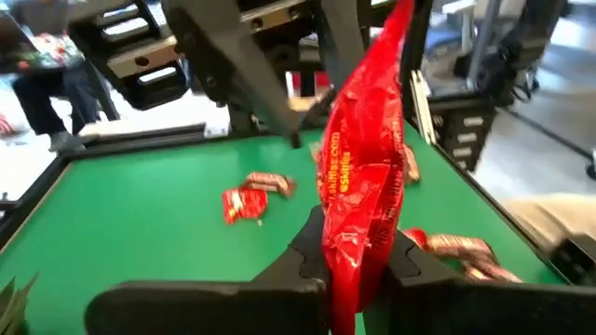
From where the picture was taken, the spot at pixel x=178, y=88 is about 17.4 cm away.
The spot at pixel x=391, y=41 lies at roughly 7.0 cm from the camera.
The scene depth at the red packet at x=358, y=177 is 7.1 cm.
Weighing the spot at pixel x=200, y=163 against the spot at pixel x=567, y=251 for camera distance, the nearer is the spot at pixel x=567, y=251.
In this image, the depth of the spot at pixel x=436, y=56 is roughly 230.6 cm.
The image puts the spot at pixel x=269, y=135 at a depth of 65.0 cm.
